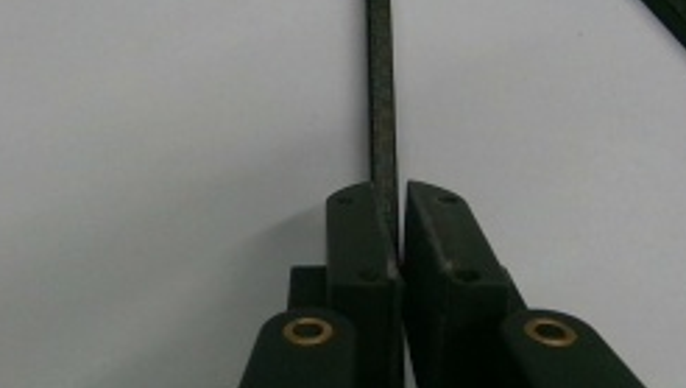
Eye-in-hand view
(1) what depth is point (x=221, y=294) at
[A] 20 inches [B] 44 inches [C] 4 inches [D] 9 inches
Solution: C
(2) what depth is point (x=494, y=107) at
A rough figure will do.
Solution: 5 inches.
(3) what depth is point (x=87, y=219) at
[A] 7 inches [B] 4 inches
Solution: B
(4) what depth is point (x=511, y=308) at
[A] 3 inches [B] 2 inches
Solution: A
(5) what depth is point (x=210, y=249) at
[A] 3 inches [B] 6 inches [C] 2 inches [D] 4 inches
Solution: D
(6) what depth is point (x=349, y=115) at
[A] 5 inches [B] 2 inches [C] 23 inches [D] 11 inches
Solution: A
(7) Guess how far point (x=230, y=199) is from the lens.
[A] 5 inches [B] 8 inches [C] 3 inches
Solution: A
